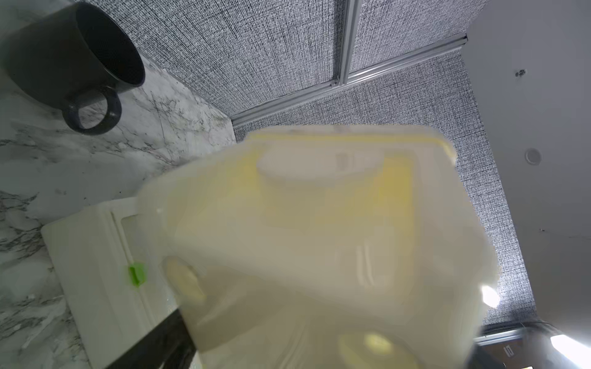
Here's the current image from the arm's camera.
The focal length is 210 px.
Query: Robot, how far forward along the approach axis is the green clip seen at (137, 274) from your fingertips?
Result: 4 inches
Query: Relative to the hand, does the green clip seen at (137, 274) fall on the left or right?
Result: Left
